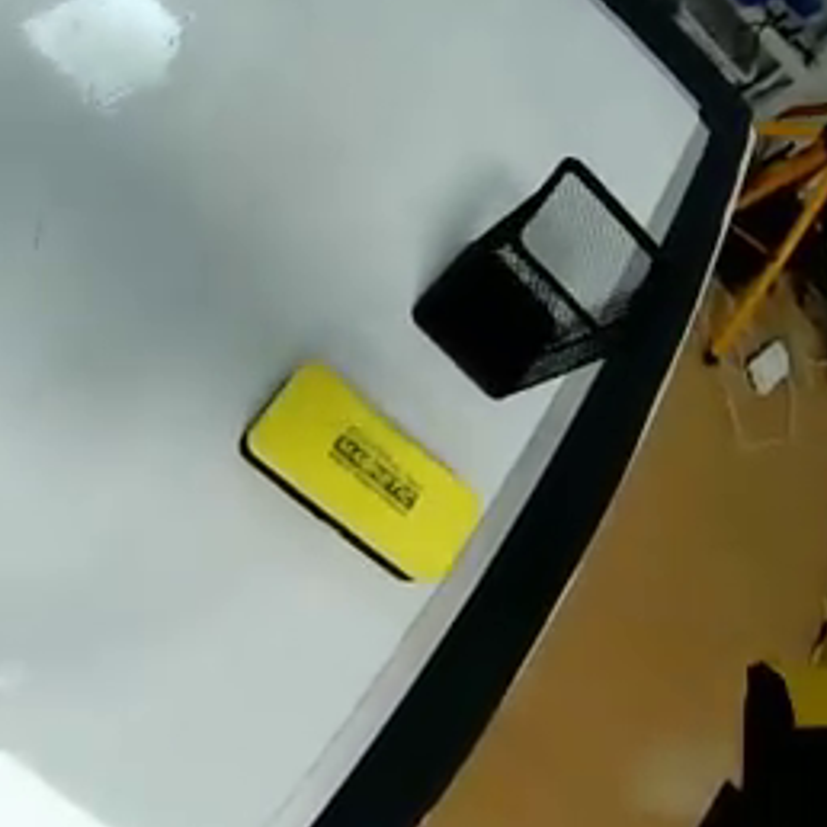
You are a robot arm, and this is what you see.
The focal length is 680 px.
The breadth of the yellow eraser is about 5 centimetres.
The real-world length of the yellow eraser comes to approximately 11 centimetres.
